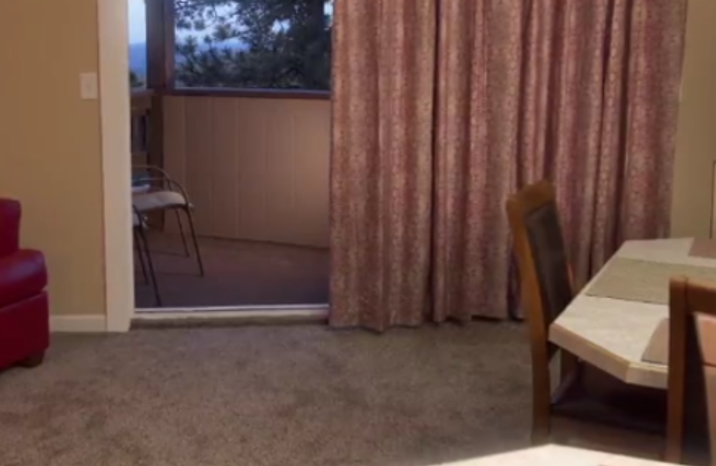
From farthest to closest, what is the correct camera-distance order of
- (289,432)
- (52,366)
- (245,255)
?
(245,255)
(52,366)
(289,432)

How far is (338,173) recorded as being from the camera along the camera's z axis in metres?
4.16

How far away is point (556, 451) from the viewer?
1198 millimetres

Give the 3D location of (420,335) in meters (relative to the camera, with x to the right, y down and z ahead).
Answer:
(0.28, 0.45, 4.20)

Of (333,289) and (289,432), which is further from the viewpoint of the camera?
(333,289)

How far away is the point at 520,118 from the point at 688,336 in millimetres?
2634

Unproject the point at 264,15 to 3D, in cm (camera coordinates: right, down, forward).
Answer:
(-59, -137, 601)

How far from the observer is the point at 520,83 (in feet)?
13.4

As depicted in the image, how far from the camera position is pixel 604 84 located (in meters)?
4.04

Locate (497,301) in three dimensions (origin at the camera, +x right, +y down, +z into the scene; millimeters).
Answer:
(628, 309, 4268)

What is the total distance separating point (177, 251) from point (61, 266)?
165 centimetres

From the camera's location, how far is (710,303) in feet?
4.95

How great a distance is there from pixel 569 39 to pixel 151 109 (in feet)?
10.1

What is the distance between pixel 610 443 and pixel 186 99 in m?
4.41

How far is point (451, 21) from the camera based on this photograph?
13.1 ft

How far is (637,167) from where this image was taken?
13.4ft

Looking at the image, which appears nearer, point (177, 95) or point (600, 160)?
point (600, 160)

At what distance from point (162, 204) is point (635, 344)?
11.3 ft

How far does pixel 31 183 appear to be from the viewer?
13.9 ft

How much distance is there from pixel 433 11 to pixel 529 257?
2043 mm

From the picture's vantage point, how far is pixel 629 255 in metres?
2.58

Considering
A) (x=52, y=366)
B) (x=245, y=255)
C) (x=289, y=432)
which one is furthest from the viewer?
(x=245, y=255)

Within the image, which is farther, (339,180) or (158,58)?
(158,58)
